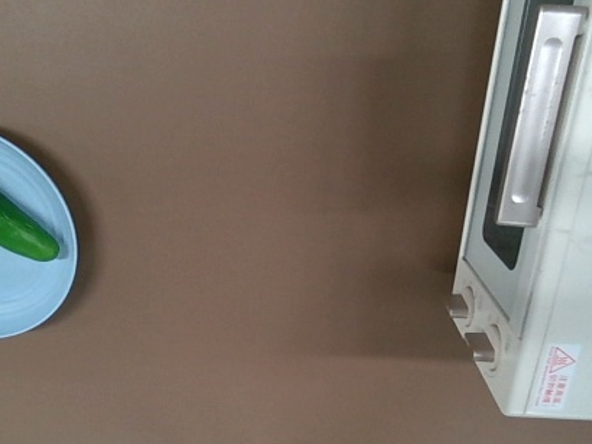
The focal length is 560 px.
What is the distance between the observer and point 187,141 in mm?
540

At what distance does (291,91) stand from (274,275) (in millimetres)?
186

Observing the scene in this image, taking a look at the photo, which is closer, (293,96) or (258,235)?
(293,96)

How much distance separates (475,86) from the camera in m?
0.529

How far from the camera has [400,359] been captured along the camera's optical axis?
617 mm

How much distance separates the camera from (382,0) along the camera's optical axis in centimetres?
50.5

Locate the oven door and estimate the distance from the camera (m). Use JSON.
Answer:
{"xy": [526, 139], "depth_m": 0.353}

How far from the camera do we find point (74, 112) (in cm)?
53.0

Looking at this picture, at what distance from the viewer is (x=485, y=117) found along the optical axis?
50.9 centimetres

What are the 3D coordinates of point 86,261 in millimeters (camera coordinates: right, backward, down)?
(-218, -576, 41)

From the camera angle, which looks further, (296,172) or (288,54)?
(296,172)

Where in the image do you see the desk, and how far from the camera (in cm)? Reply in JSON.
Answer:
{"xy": [255, 139], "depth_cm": 54.1}

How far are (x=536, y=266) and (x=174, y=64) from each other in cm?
35.3

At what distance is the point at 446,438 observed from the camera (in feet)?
2.138

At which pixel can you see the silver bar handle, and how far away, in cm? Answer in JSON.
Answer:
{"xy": [540, 114], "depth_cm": 34.8}

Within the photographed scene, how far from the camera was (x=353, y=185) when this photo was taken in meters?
0.557

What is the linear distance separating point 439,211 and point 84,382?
43.6cm

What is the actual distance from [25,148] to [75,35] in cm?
11.9

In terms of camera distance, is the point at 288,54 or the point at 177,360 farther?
the point at 177,360

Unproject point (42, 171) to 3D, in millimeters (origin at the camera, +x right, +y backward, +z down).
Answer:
(-237, -524, -47)
